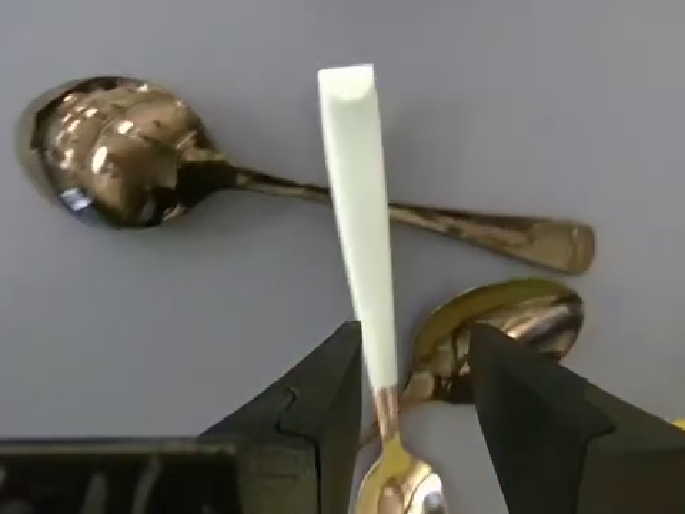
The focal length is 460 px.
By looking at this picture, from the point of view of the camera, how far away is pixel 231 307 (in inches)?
5.51

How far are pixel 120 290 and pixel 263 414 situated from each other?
0.299 feet

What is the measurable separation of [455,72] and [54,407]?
0.507 feet

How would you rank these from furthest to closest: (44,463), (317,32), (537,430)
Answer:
(317,32)
(537,430)
(44,463)

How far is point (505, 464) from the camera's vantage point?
8.1 cm

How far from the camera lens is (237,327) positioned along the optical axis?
5.54 inches

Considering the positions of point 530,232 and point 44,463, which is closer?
point 44,463

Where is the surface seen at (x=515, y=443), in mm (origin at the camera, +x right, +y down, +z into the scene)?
(30, 32, 77)

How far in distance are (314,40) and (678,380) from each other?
0.548 feet

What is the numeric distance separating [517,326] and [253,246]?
8.1cm

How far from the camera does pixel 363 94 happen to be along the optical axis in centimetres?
11.4

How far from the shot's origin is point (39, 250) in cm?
13.5

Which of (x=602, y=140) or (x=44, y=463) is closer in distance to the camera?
(x=44, y=463)

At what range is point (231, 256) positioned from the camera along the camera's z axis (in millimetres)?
139

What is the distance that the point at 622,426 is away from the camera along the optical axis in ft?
0.189

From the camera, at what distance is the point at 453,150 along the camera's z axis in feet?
0.461

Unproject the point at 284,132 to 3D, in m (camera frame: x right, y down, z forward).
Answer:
(-0.017, -0.036, 0.136)

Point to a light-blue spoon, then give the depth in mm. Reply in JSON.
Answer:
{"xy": [360, 227], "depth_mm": 121}
